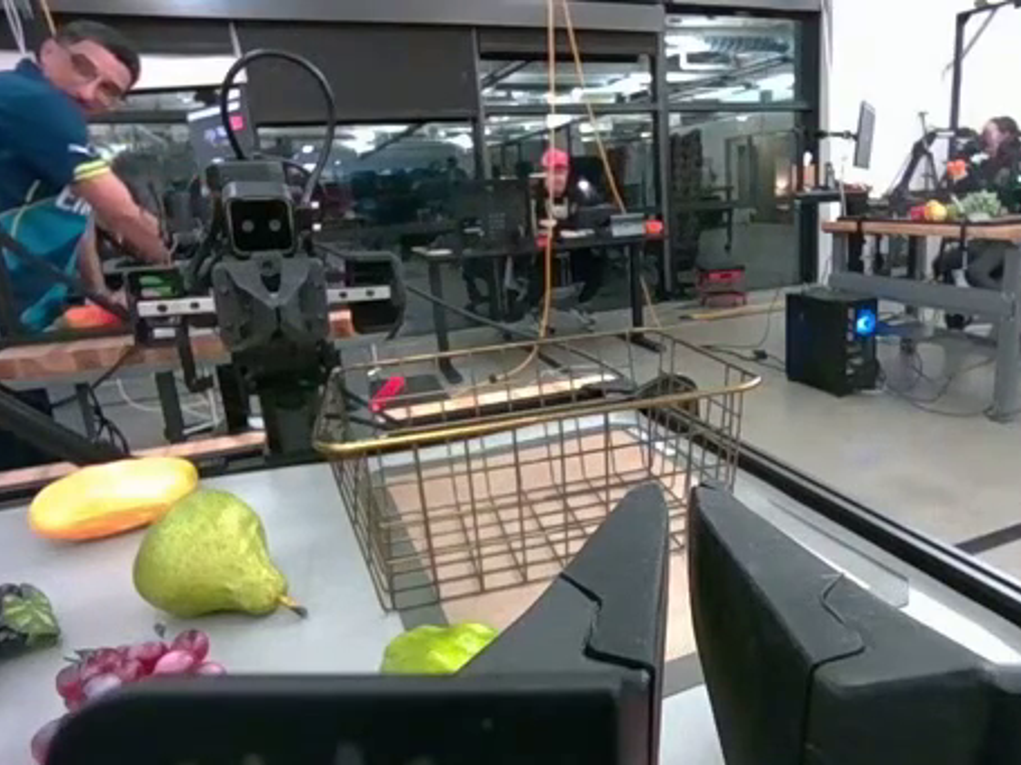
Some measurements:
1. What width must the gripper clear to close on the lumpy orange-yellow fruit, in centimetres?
about 6 cm
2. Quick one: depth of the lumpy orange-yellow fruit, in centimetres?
about 57 cm
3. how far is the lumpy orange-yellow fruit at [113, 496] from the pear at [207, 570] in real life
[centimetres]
about 20 cm
